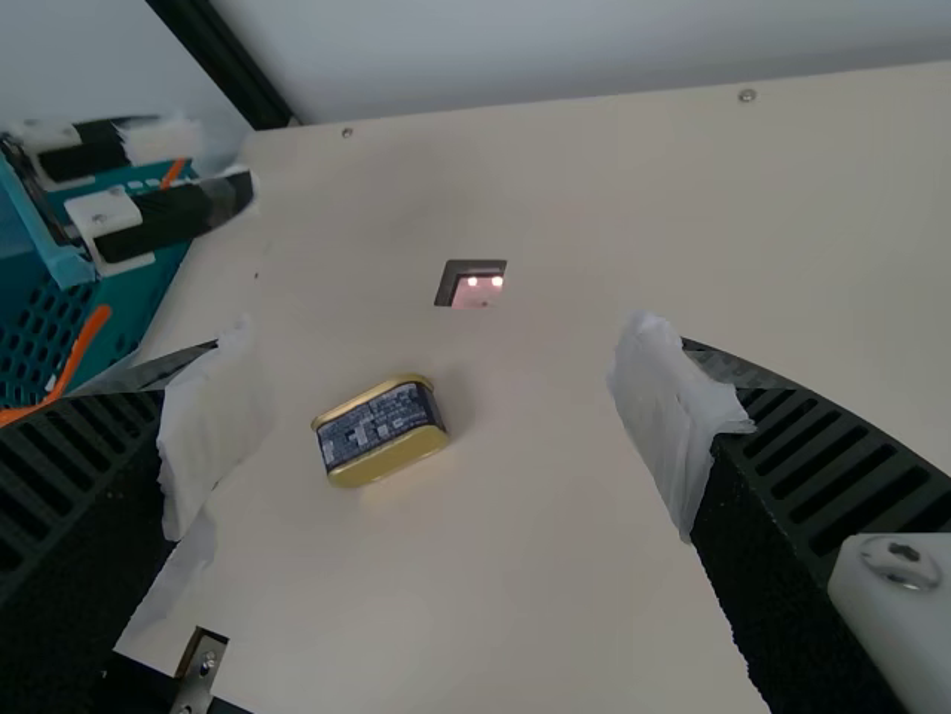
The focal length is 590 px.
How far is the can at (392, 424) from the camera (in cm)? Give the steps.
Physical size ≈ 9.7 cm
Opposite edges: (322, 459), (436, 404)
Apparent size = √((436 − 322)² + (459 − 404)²) = 127 px
Depth = focal length × physical size / apparent size = 590 × 9.7 / 127 = 45.1 cm
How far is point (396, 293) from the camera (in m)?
0.555
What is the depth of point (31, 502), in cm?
7.0
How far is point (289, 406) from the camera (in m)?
0.544
